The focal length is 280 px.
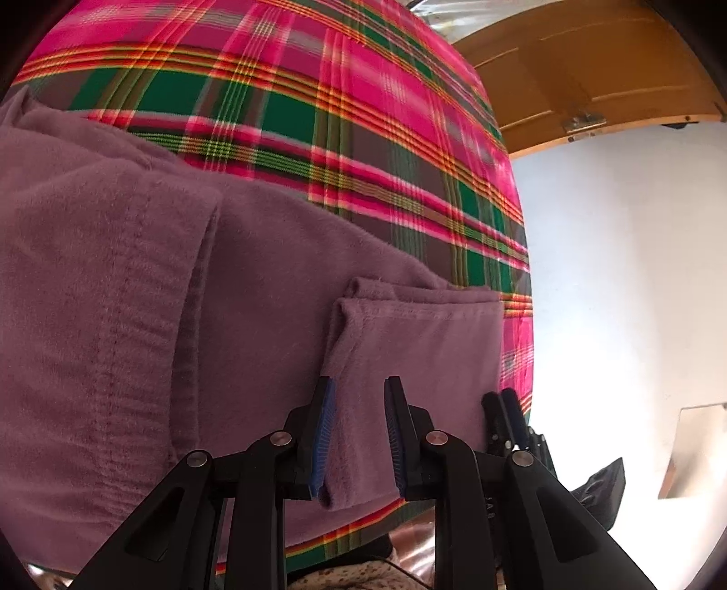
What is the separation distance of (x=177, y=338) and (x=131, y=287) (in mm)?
33

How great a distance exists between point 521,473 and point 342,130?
241 millimetres

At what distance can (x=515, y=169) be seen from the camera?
124.2 cm

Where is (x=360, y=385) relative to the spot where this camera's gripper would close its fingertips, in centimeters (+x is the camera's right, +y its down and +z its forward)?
(0.0, 0.8, 3.1)

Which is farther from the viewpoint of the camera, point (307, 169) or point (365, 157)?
point (365, 157)

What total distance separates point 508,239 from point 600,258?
1049 millimetres

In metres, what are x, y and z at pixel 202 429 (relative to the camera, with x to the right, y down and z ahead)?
(-0.075, 0.055, 0.109)

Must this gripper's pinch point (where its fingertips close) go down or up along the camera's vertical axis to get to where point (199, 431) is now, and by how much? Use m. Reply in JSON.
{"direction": "down", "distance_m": 0.021}

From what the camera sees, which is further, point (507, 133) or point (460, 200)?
point (507, 133)

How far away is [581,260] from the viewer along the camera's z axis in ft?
3.326

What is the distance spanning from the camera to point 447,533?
0.168ft

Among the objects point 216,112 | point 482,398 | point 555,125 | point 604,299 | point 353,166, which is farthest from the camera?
point 604,299

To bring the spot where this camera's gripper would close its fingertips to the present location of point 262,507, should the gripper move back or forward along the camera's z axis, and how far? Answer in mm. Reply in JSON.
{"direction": "back", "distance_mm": 72}

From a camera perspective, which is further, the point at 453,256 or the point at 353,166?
the point at 453,256

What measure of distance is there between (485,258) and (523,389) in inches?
9.15

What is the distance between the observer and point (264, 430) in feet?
0.428

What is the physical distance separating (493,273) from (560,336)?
1.102 meters

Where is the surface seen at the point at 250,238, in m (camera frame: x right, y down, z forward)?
(-0.052, -0.035, 0.122)

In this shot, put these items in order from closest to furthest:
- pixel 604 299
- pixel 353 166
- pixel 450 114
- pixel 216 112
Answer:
pixel 216 112 < pixel 353 166 < pixel 450 114 < pixel 604 299

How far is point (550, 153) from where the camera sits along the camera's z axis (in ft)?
3.484

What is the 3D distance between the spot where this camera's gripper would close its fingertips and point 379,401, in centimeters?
4.7

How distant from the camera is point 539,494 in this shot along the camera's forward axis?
0.060 meters

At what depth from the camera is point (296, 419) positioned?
0.340 feet

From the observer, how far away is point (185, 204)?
3.01 inches

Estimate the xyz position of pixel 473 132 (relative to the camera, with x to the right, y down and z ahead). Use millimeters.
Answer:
(180, -289, 360)

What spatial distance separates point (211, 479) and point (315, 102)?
0.245m

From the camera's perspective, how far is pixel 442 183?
0.897ft
